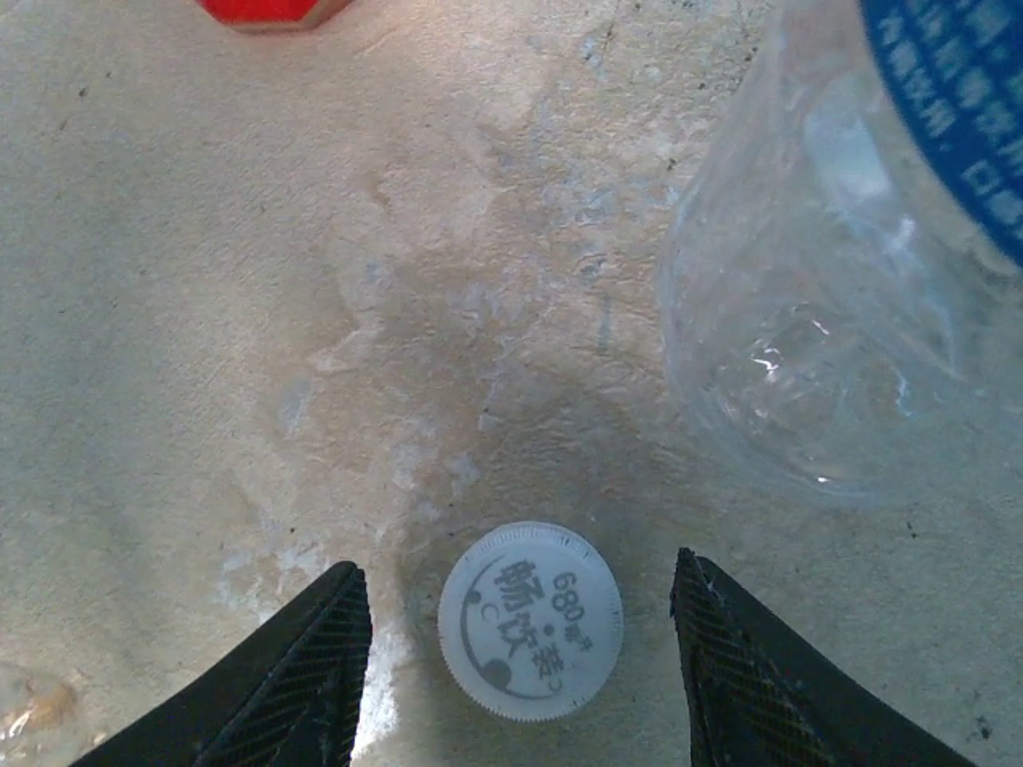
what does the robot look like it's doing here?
It looks to be lining up its open gripper to pick up the bottle cap.

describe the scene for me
Two black ridged gripper fingers reach in from the bottom, with a round white bottle cap lying between them on a worn, stained tan-grey surface. A clear plastic bottle with a blue label is on the right. Part of a red object shows at the top edge, and something clear is cut off at the lower left.

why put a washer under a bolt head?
It spreads the clamping load over a wider area and protects the surface underneath.

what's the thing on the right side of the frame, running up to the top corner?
It's a clear plastic bottle with a blue label that has white Chinese characters on it.

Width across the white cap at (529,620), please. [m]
0.028

